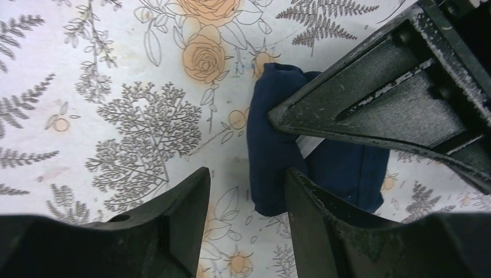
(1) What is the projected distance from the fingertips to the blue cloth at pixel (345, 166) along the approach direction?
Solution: 0.7 inches
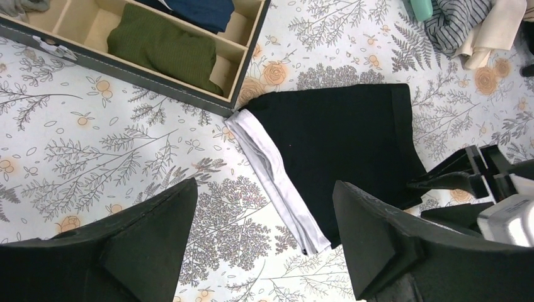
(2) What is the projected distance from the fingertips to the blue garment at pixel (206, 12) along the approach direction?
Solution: 7.7 inches
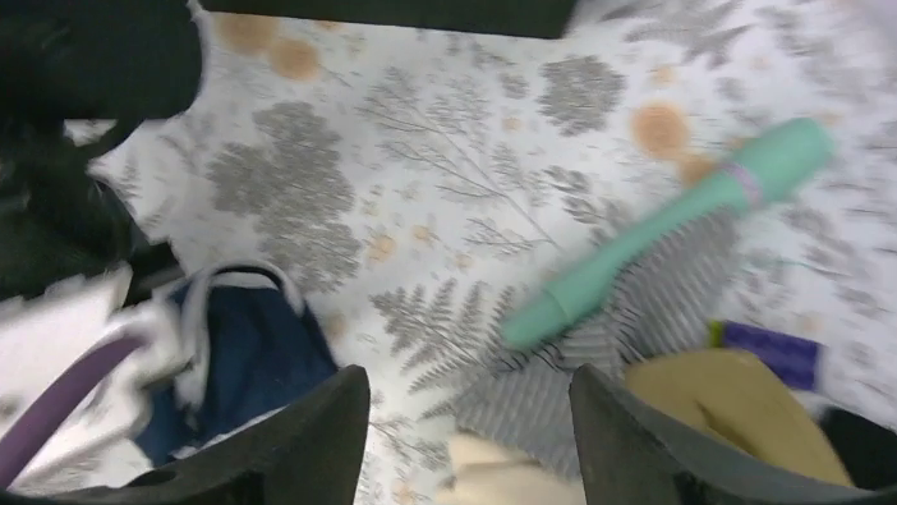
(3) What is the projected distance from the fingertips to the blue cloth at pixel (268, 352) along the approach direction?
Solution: 4.2 inches
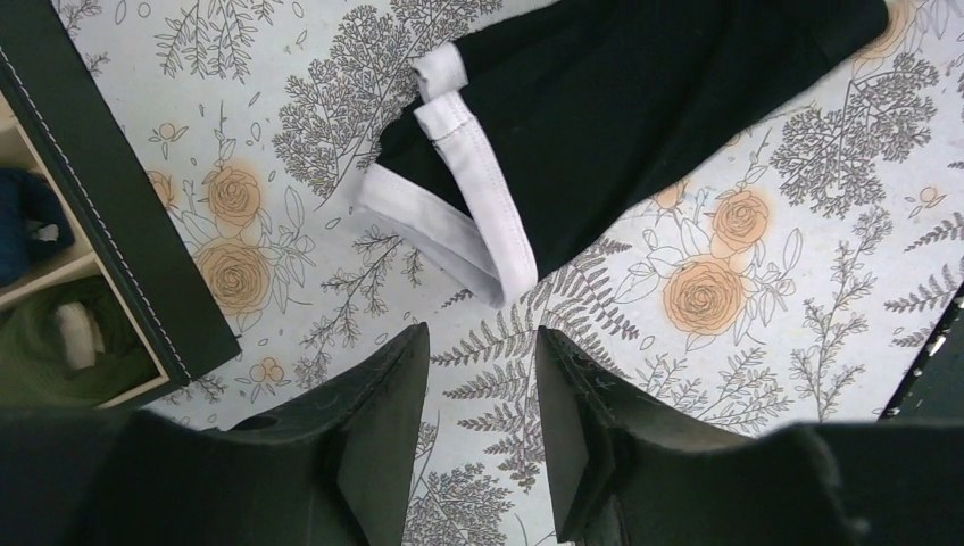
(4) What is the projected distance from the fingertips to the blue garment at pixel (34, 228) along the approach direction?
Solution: 2.8 inches
